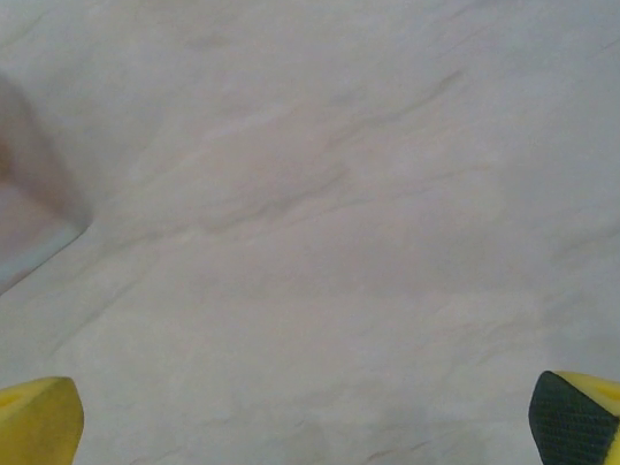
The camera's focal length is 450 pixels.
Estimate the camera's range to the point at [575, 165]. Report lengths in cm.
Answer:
24.4 centimeters
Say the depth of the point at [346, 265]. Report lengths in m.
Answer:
0.243 meters
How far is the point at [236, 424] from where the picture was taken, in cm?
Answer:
22.0 centimeters
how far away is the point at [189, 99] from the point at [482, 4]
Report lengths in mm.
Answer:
207 millimeters
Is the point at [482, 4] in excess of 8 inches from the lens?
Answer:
yes
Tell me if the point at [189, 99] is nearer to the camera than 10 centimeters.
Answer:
no
